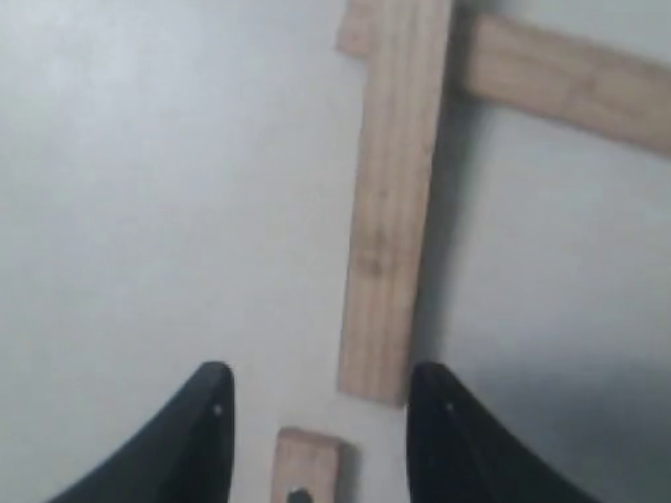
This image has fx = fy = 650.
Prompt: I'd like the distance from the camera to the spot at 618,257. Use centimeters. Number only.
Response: 14.7

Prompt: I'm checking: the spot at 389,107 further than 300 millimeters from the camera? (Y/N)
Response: N

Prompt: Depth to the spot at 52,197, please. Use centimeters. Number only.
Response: 18.9

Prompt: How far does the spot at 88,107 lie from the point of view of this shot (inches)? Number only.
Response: 7.1

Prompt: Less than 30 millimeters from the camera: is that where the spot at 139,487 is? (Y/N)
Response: N

